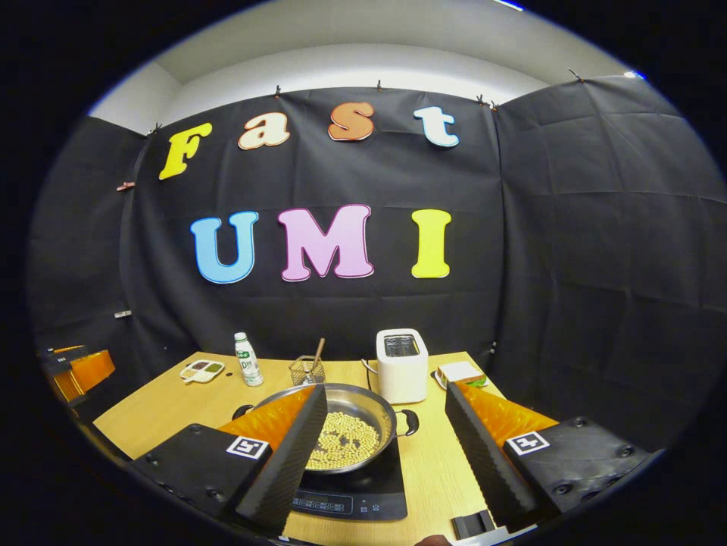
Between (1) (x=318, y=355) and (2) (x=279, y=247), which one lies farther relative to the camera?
(2) (x=279, y=247)

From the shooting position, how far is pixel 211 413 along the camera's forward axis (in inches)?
19.10

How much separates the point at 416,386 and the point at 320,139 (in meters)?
1.091

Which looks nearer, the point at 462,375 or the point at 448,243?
the point at 462,375

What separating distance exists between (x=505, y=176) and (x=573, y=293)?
687 millimetres

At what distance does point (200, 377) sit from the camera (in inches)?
26.07

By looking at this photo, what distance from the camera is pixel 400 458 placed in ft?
1.131

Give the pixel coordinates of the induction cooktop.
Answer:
(360, 485)

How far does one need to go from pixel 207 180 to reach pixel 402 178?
2.850 ft

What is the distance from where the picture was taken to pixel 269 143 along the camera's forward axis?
2.872 feet

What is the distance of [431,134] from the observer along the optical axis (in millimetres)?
923

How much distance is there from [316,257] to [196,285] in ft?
1.959

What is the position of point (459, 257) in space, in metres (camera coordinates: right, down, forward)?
(0.405, -0.077, 0.972)

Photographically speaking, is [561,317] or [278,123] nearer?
[561,317]

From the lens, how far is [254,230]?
0.926 metres

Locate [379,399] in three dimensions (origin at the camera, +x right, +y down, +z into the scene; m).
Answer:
(0.028, 0.287, 0.427)

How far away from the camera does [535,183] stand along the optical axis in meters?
0.771

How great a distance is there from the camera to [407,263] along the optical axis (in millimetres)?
968
